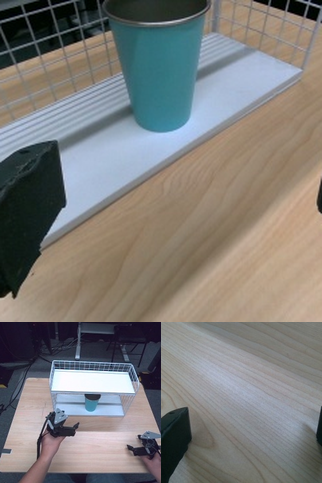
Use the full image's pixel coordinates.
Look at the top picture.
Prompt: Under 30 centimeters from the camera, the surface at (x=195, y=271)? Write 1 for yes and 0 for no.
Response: 1

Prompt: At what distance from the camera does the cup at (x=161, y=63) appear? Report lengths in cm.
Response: The depth is 23 centimeters.

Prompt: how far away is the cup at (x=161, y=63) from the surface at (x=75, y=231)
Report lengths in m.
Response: Around 0.15 meters.

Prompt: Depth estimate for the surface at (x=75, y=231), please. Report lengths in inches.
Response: Around 9 inches.

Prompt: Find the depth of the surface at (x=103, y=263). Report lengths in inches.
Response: Roughly 9 inches from the viewpoint.

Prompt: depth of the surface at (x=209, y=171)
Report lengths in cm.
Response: It's about 27 centimeters away.

